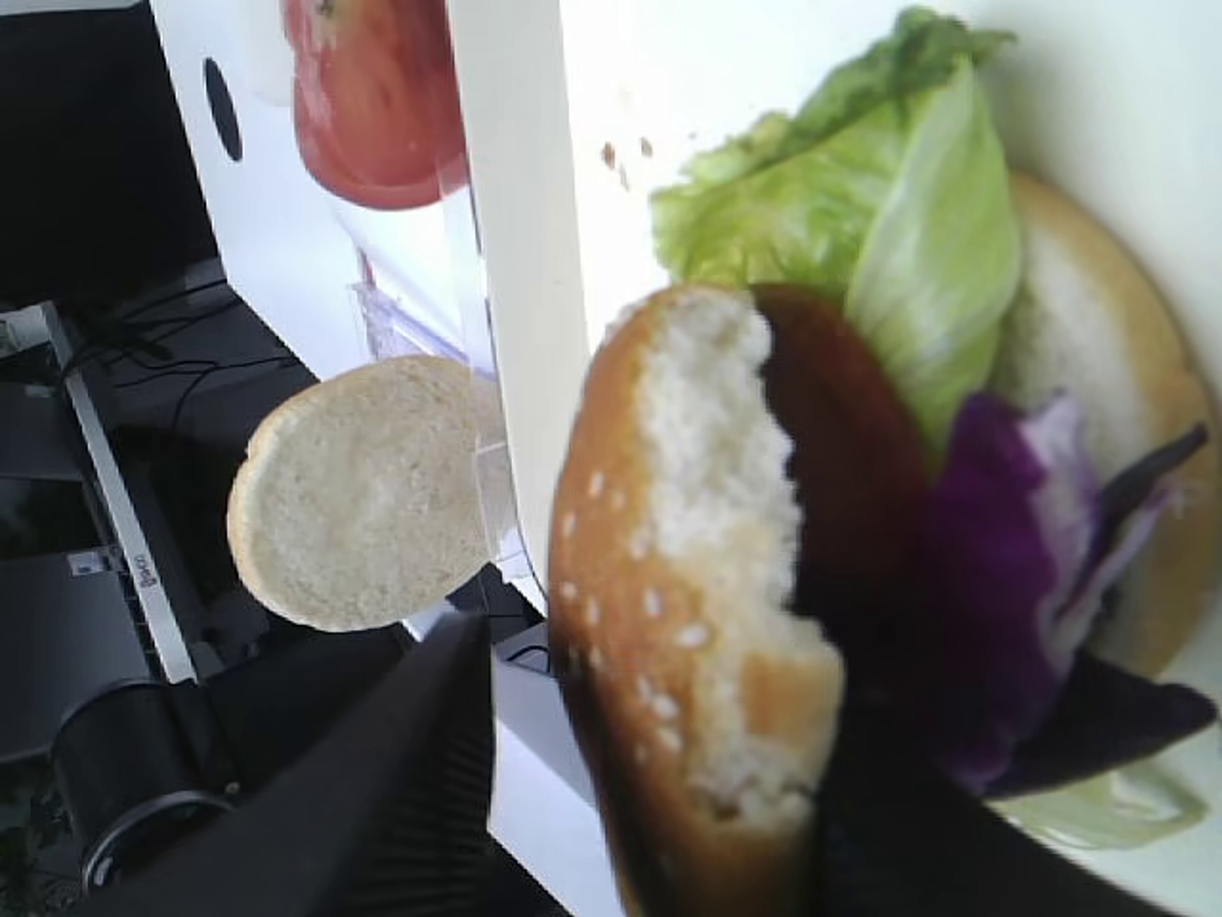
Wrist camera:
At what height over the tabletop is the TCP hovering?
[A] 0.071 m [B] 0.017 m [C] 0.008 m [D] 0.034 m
[A]
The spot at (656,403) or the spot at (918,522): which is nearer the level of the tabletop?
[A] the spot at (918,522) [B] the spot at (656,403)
[A]
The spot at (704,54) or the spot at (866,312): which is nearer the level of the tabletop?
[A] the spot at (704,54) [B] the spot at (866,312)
[A]
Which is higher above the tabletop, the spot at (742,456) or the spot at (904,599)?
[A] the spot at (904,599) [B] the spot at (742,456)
[B]
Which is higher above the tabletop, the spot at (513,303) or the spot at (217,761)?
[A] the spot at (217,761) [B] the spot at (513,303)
[A]
